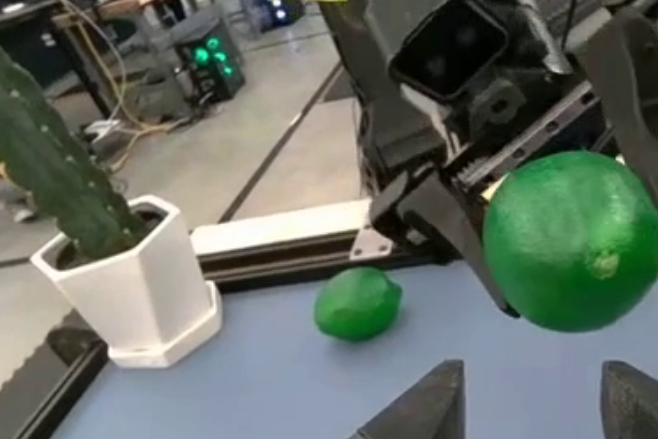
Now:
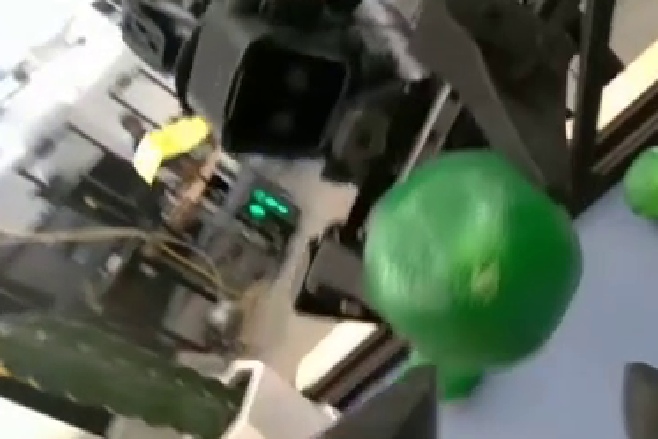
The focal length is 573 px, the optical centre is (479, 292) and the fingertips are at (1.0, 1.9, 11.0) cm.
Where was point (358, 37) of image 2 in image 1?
[524, 21]
